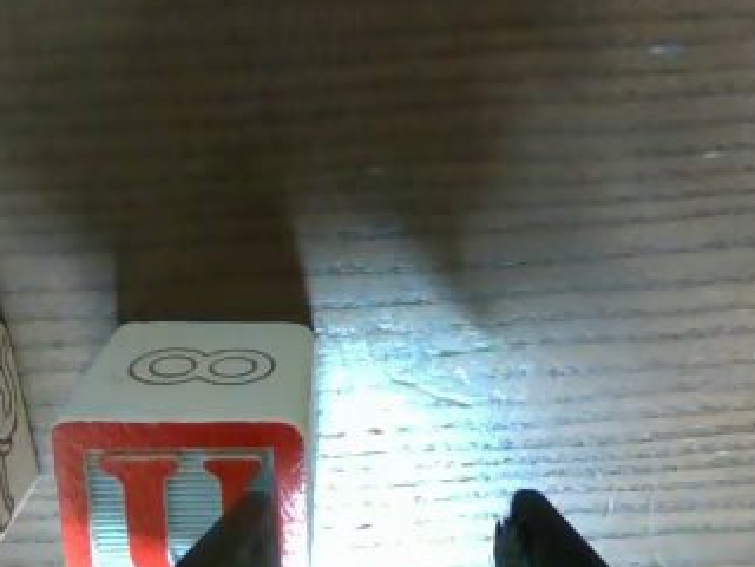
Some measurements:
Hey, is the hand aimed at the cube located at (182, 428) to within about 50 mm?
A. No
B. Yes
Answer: B
